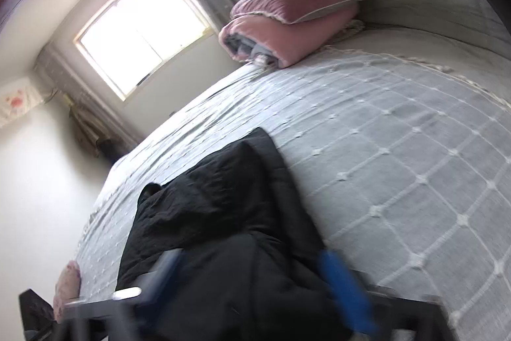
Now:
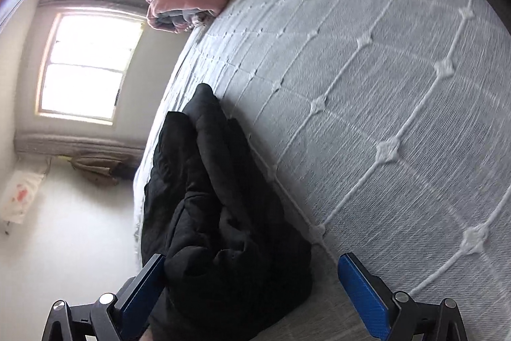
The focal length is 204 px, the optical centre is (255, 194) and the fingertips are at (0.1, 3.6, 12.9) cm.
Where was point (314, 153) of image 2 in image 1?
[364, 244]
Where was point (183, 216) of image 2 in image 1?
[264, 255]
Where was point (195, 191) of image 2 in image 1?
[269, 235]
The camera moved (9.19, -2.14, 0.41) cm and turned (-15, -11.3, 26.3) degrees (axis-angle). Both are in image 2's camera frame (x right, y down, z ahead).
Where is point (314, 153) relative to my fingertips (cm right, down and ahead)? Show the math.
Same point in image 1: (364, 244)
Lens distortion: too large to triangulate
Estimated depth ~ 14.1 cm
Right of the camera ~ 4.3 cm
Down from the camera ~ -3.0 cm
Offset = (right, down, depth) - fingertips = (4.3, -3.0, 14.1) - (0.1, 3.6, 12.9) = (4.2, -6.6, 1.2) cm
Is that point where the fingertips would close? no
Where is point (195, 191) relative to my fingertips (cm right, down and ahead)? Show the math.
Same point in image 1: (269, 235)
Lens distortion: small
Corrected for the turn = (269, 235) rotated by (15, 11.3, -26.3) degrees = (314, 163)
Shift in x = 314 - 195 = 119 px
Pixels from centre = 314 - 255 = 59 px
Depth = (focal length * move right - pixels from centre * move ahead) / shift = (204 * 9.19 - 59 * 0.41) / 119 = (1874.76 - 24.19) / 119 = 1850.57 / 119 = 15.6 cm
Right of the camera = (x - centre x) * depth / focal length = (195 - 255) * 15.6 / 204 = -4.6 cm
Down from the camera = (y - centre y) * depth / focal length = (191 - 194) * 15.6 / 204 = -0.2 cm
Offset = (right, down, depth) - fingertips = (-4.6, -0.2, 15.6) - (0.1, 3.6, 12.9) = (-4.7, -3.8, 2.7) cm
Is that point where the fingertips would close? no
